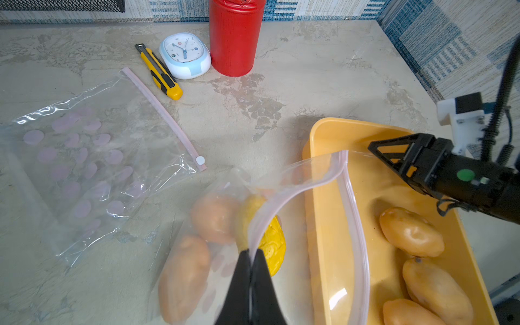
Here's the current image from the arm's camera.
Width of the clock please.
9.4 cm

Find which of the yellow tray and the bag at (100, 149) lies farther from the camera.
the yellow tray

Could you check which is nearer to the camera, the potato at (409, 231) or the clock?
the potato

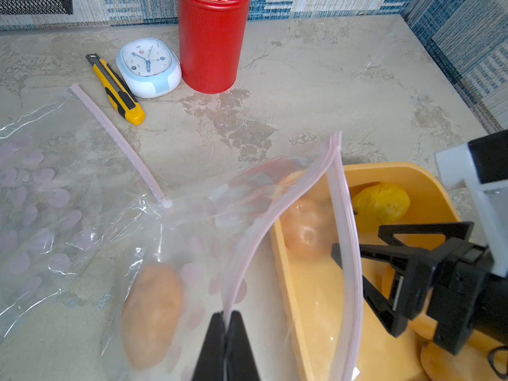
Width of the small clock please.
9.5 cm

